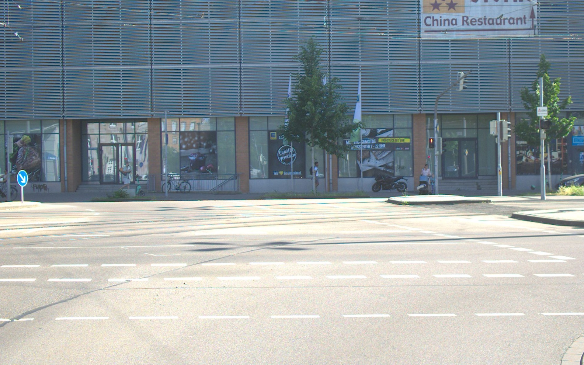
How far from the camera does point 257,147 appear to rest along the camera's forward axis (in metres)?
63.2

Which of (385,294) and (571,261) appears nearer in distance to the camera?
(385,294)

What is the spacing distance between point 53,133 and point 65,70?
3.96 m

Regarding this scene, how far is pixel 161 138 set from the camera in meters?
63.4

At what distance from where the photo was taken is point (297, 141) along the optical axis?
6061 centimetres

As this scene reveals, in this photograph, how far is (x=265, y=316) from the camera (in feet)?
34.0

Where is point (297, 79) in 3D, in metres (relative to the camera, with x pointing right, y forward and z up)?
(0.42, 62.49, 5.94)

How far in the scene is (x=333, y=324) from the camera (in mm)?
9946

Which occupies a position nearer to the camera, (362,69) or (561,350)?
(561,350)

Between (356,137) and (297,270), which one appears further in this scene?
(356,137)

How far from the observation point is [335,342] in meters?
9.01

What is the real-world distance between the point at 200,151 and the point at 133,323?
5376cm

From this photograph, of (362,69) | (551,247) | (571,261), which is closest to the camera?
(571,261)

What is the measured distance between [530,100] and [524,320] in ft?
175

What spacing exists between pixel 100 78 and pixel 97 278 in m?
51.1

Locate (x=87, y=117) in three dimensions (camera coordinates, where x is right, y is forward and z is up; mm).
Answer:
(-12228, 62872, 3677)

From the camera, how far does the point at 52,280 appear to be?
13.1 meters

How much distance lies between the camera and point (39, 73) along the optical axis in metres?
63.1

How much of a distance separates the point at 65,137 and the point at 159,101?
6350mm

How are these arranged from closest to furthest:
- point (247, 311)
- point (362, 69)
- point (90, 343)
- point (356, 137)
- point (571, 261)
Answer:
point (90, 343)
point (247, 311)
point (571, 261)
point (356, 137)
point (362, 69)

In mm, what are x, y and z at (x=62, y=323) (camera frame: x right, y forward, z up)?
(-2150, 9851, -1356)

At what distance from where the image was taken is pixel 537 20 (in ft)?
203

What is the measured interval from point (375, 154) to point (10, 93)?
2239 centimetres
